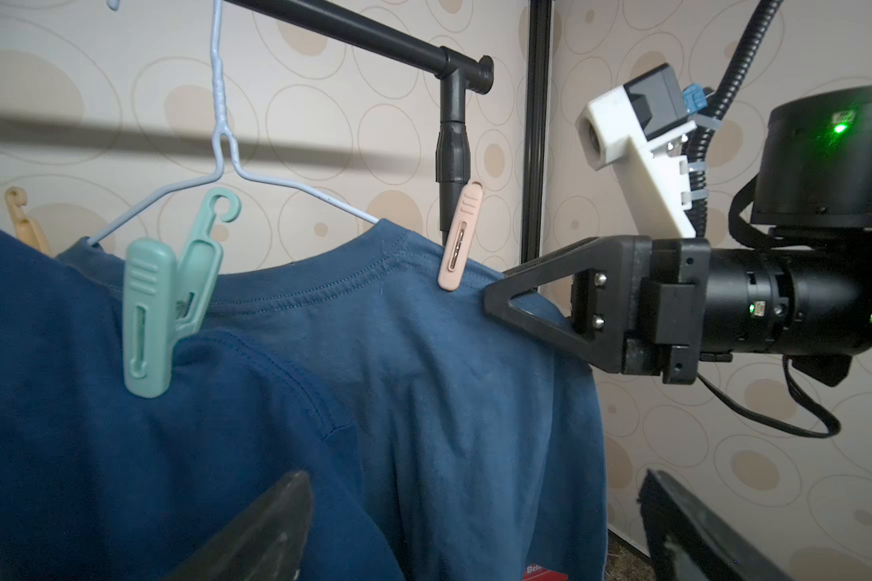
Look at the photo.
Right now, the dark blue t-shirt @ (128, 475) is 128mm from the gripper tips.
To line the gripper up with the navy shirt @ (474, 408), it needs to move 1mm left.
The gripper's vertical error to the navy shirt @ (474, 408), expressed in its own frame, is 61mm down.
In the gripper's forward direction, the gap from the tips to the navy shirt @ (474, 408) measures 93mm.
